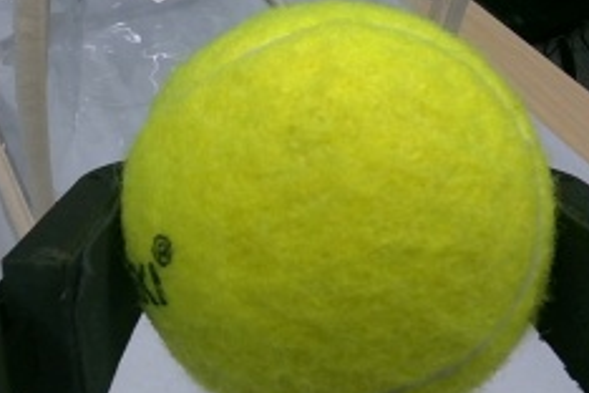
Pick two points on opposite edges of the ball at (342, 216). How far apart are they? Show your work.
True size ≈ 5.9 cm
Opposite edges: (122, 216), (555, 216)
Apparent size = 555 - 122 = 433 px
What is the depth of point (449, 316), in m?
0.07
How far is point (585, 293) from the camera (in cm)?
7.7
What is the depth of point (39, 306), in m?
0.07
